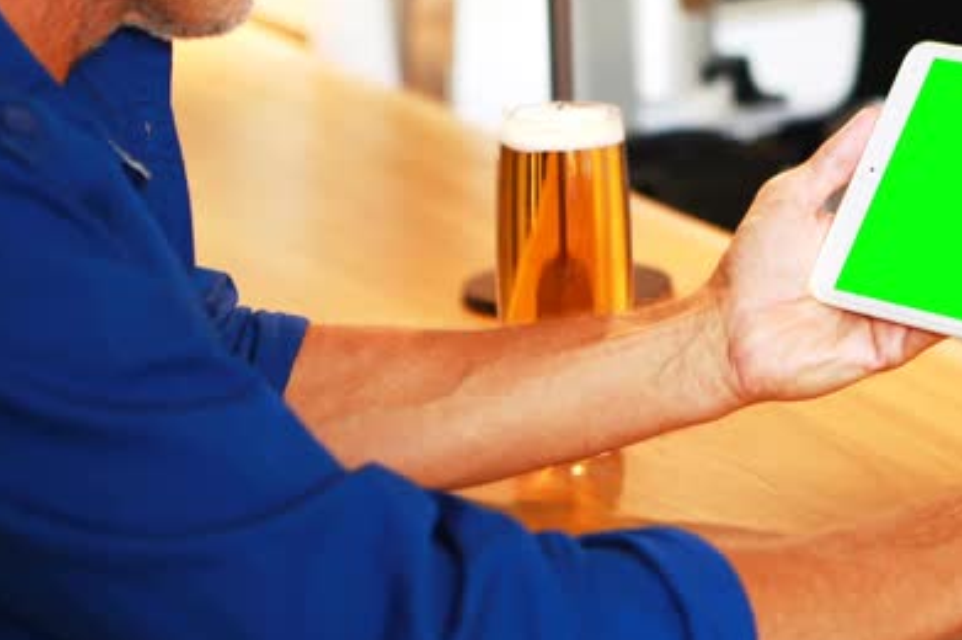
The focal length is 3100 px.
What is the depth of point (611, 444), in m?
1.697
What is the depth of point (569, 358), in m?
1.708
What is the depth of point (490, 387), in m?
1.717
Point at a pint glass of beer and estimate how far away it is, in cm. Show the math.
Position in the image: (564, 212)
Edges: (562, 313), (564, 104)
Size in pixels = √((564 − 562)² + (313 − 104)²) = 209 px
True size ≈ 11.8 cm
Distance = focal length × true size ÷ size in pixels = 3100 × 11.8 ÷ 209 = 175.0 cm
